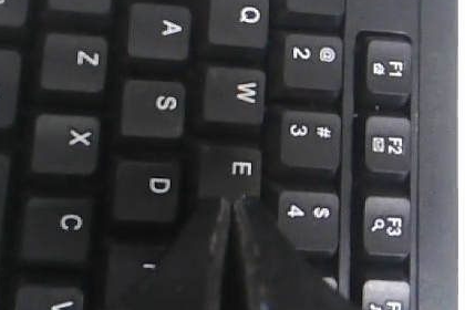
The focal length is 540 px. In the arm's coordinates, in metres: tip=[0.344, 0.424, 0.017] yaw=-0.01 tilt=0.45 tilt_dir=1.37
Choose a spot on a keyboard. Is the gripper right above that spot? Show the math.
Keyboard: pixel (117, 47)
Where the gripper would land: (228, 261)
Error right in the picture ≈ -0.026 m
Error up in the picture ≈ 0.050 m
Picture right, in the arm's axes = (cos(yaw), sin(yaw)) = (cos(-0.01), sin(-0.01)) = (1.000, -0.010)
Picture up, in the arm's axes = (-sin(yaw), cos(yaw)) = (0.010, 1.000)
Move = error right * picture right + error up * picture up = -0.026 * (1.000, -0.010) + 0.050 * (0.010, 1.000) = (-0.025, 0.050) m
New position = tip + move = (0.344, 0.424) + (-0.025, 0.050) = (0.319, 0.474) m
Distance to move = sqrt((-0.025)^2 + 0.050^2) = 0.056 m
Lined up (within 0.02 m)? 0.056 >= 0.02, so no
